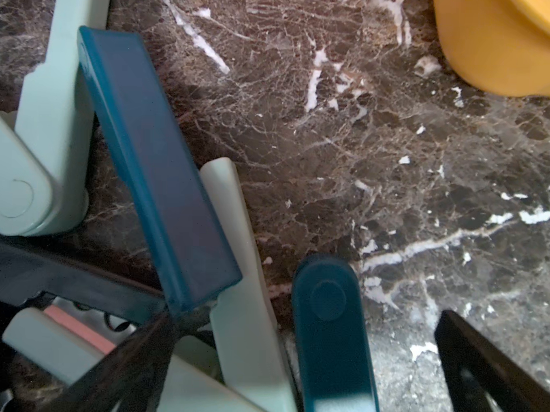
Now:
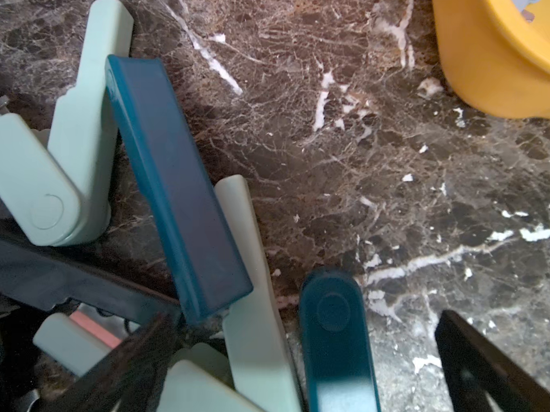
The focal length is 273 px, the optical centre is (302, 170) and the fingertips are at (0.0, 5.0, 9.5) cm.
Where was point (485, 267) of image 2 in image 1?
[483, 251]
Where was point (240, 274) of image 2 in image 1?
[228, 263]
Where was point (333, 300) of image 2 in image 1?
[327, 288]
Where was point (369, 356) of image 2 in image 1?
[365, 347]
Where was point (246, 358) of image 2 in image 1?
[236, 351]
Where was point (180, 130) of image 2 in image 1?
[162, 111]
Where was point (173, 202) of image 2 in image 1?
[154, 189]
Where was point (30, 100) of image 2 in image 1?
out of view
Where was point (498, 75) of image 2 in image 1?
[502, 47]
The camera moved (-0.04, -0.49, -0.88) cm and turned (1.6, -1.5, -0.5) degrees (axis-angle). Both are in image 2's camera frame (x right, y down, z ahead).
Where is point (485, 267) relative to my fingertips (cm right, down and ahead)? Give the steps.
In image 1: (483, 251)
Lens distortion: small
With the camera's turn undone = (483, 251) rotated by (-1.6, 1.5, 0.5) degrees = (494, 263)
Parallax in x = 494 - 485 = 9 px, too small to triangulate
Depth ≈ 15.5 cm
Right of the camera ≈ 10.4 cm
Down from the camera ≈ 5.2 cm
Offset = (right, down, depth) - fingertips = (10.4, 5.2, 15.5) - (0.0, 5.0, 9.5) = (10.4, 0.2, 6.0) cm
Is that point where the fingertips would close? no
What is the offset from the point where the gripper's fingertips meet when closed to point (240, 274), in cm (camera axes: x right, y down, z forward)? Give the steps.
In image 1: (228, 263)
Lens distortion: small
With the camera's turn undone = (228, 263) rotated by (-1.6, 1.5, 0.5) degrees = (234, 270)
Parallax in x = 234 - 240 = -6 px, too small to triangulate
Depth ≈ 12.2 cm
Right of the camera ≈ -2.8 cm
Down from the camera ≈ 4.3 cm
Offset = (right, down, depth) - fingertips = (-2.8, 4.3, 12.2) - (0.0, 5.0, 9.5) = (-2.8, -0.7, 2.7) cm
Is that point where the fingertips would close? no
